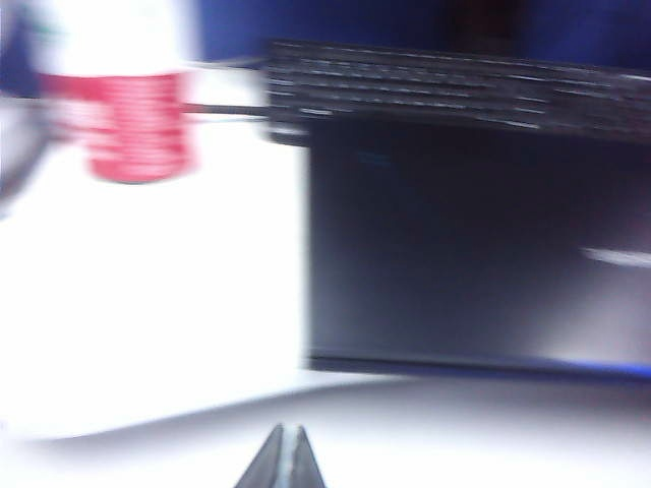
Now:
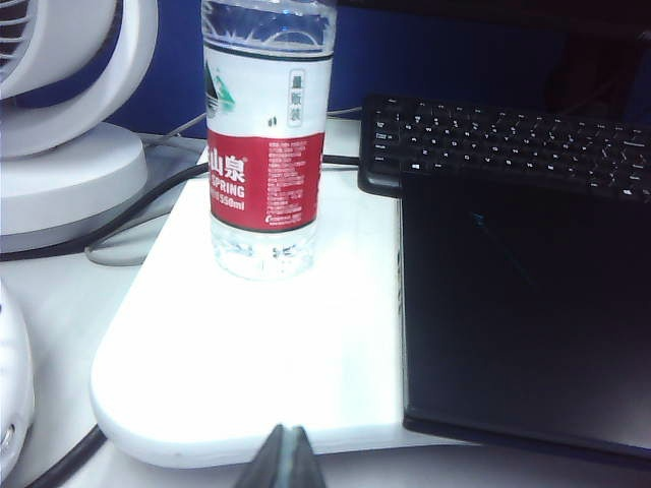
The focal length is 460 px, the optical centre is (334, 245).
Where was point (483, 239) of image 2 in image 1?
[390, 178]
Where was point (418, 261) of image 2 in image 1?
[322, 205]
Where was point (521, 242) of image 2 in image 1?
[428, 178]
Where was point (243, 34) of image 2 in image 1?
out of view
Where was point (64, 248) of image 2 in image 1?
out of view
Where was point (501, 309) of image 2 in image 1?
[407, 244]
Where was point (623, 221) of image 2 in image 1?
[528, 151]
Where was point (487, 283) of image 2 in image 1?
[393, 220]
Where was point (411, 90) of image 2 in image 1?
[320, 37]
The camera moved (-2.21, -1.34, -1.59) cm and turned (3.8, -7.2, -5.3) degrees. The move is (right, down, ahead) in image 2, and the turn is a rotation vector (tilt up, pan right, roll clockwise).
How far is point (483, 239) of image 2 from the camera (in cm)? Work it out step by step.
Match in image 1: (390, 178)
Lens distortion: small
With the camera's turn undone = (390, 178) rotated by (-3.8, 7.2, 5.3) degrees = (454, 216)
Disparity in x = 454 - 483 = -29 px
Pixels from centre = 454 - 334 = 120 px
Depth = (focal length * move right - pixels from centre * move ahead) / disparity = (460 * (-2.21) - 120 * (-1.59)) / (-29) = (-1016.6 - (-190.8)) / (-29) = -825.8 / (-29) = 28.5 cm
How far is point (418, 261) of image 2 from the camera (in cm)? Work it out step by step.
Match in image 1: (322, 205)
Lens distortion: small
With the camera's turn undone = (322, 205) rotated by (-3.8, 7.2, 5.3) degrees = (382, 237)
Disparity in x = 382 - 418 = -36 px
Pixels from centre = 382 - 334 = 48 px
Depth = (focal length * move right - pixels from centre * move ahead) / disparity = (460 * (-2.21) - 48 * (-1.59)) / (-36) = (-1016.6 - (-76.32)) / (-36) = -940.28 / (-36) = 26.1 cm
